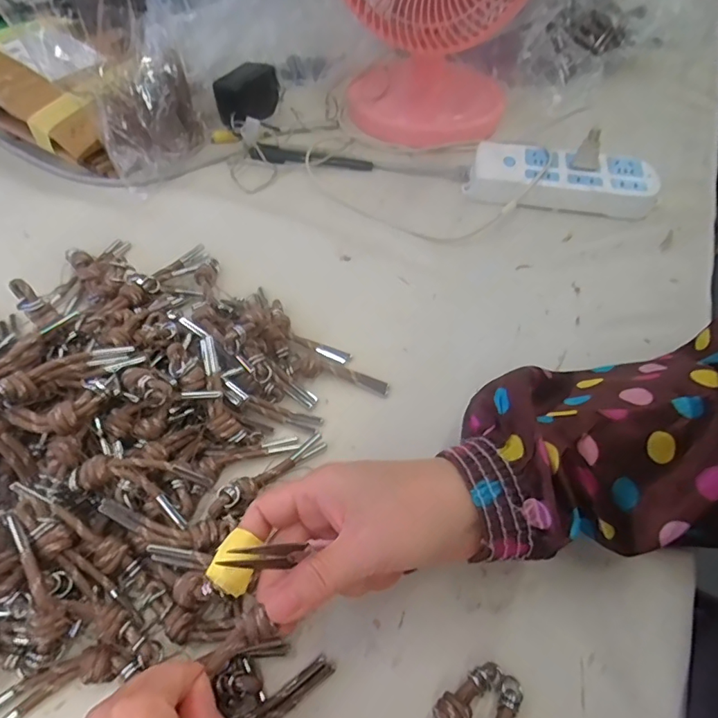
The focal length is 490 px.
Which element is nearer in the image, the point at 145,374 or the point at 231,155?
the point at 145,374

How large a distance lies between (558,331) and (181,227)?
0.347 m

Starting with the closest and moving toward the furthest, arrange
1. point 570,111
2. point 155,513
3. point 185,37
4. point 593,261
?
1. point 155,513
2. point 593,261
3. point 185,37
4. point 570,111

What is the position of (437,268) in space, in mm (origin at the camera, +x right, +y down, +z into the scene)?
(70, -80, 429)

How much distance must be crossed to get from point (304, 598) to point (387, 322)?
235mm

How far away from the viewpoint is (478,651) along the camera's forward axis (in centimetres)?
25.6

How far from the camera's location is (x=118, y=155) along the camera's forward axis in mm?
478

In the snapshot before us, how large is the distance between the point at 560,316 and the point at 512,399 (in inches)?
7.14

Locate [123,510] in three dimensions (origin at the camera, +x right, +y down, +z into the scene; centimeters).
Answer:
(-13.1, 8.4, 27.7)

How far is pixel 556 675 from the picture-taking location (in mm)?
248

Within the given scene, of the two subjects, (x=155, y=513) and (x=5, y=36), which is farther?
(x=5, y=36)

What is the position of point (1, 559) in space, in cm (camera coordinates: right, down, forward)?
(-17.9, 10.0, 25.2)

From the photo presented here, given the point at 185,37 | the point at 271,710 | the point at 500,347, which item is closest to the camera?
the point at 271,710

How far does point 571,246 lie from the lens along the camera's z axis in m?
0.451

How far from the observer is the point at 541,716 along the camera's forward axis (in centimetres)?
23.8

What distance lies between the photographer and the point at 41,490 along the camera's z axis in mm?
271

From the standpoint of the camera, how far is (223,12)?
519 mm

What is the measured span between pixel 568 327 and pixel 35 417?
0.376m

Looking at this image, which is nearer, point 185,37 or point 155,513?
point 155,513

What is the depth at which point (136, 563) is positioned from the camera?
0.273 metres

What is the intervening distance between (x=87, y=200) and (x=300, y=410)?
32.1 cm

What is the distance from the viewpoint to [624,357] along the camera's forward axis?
0.376 meters

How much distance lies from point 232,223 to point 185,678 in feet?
1.216
